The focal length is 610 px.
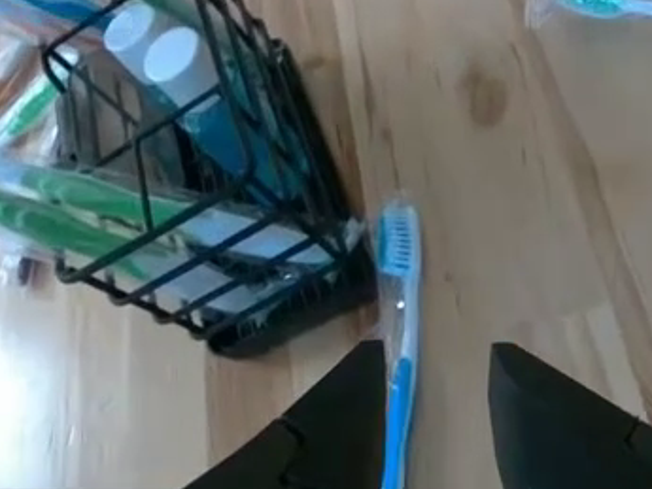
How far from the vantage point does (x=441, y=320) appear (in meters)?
0.244

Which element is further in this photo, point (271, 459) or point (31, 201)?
point (31, 201)

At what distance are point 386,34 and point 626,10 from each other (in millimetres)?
117

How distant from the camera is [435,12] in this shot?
1.025ft

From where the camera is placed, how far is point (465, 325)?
0.784 ft

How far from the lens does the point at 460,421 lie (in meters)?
0.224

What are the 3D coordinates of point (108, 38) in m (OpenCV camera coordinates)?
(-0.080, -0.076, 0.238)

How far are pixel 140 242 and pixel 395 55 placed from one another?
0.173 meters

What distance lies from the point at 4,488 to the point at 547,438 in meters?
0.315

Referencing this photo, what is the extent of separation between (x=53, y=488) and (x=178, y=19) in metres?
0.221

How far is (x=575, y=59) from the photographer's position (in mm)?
265

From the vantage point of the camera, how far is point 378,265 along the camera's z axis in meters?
0.256

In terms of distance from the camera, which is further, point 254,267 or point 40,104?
point 40,104

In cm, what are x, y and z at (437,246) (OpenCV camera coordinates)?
(4.8, 0.1, 25.9)

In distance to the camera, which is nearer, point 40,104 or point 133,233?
point 133,233

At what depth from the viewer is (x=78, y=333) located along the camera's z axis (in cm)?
33.0

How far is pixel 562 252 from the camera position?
0.233 meters

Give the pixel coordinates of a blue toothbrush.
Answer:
[397,404]
